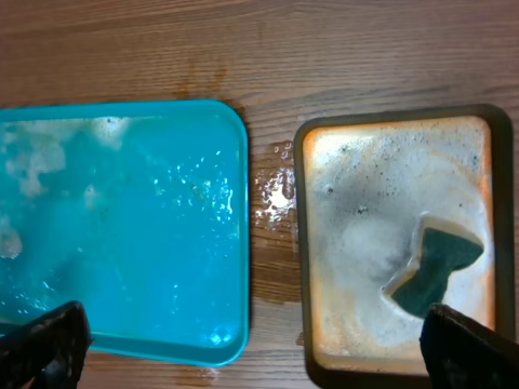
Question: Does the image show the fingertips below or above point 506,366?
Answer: above

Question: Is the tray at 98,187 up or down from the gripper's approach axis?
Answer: down

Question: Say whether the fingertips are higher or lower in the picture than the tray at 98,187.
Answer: lower

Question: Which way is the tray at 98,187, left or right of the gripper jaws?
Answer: left

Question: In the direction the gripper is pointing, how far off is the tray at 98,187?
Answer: 32.2 centimetres

